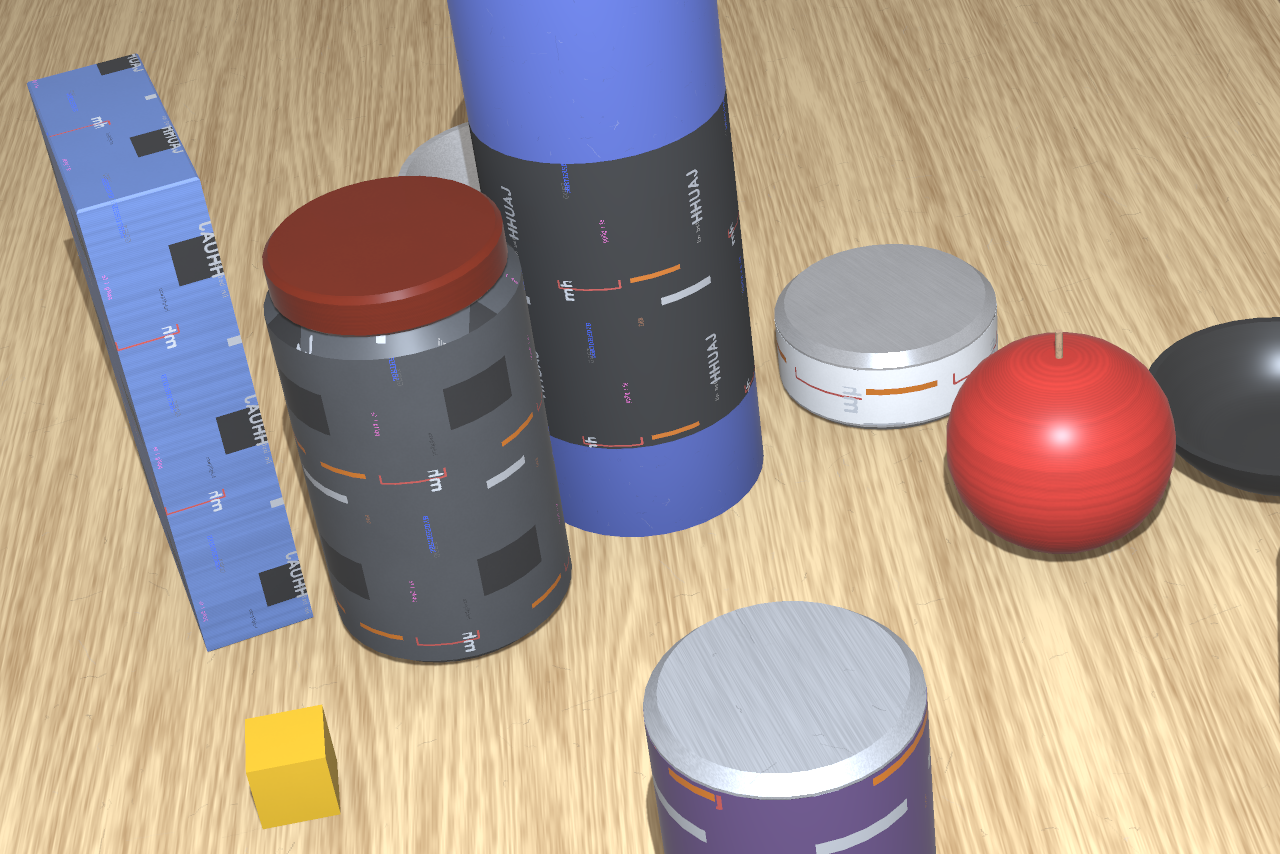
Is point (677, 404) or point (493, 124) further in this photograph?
point (677, 404)

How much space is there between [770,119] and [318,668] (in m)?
0.404

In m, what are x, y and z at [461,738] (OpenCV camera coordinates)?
(-0.059, 0.103, 0.748)

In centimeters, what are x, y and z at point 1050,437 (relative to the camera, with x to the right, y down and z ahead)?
(13.5, 0.3, 74.4)

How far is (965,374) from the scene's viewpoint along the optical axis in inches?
33.50

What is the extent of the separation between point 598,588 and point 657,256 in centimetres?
12.4

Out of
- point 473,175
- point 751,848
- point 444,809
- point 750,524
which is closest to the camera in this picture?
point 751,848

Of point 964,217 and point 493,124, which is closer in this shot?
point 493,124

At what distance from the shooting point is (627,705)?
2.465ft

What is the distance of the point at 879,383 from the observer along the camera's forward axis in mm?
842

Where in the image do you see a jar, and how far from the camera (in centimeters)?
(418, 415), 71.3 centimeters

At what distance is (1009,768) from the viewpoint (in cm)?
70.8

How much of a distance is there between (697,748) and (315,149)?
1.943 ft

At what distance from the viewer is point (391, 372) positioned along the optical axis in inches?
27.65

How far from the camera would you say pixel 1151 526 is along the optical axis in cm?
79.5

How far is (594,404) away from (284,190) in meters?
0.331

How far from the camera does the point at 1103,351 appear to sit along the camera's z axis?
2.505 feet

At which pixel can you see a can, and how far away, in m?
(884,334), 0.849 m

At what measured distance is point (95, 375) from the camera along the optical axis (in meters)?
0.955
